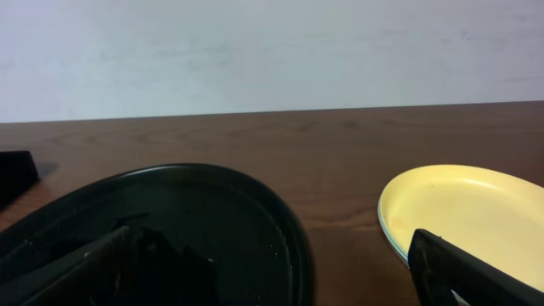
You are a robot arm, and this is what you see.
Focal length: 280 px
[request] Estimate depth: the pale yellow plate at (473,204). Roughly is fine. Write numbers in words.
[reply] Thirty-two centimetres.
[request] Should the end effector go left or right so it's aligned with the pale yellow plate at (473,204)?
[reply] Right.
